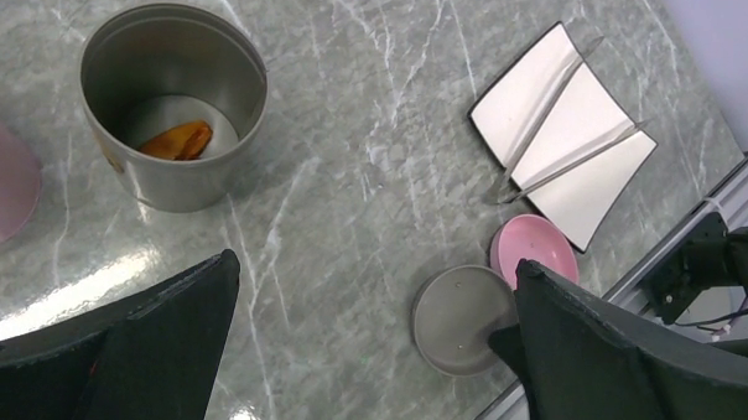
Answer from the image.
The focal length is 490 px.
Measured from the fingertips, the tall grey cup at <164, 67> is 301 mm away.
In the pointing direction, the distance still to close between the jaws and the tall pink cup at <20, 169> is 149 mm.
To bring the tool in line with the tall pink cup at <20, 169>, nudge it left.
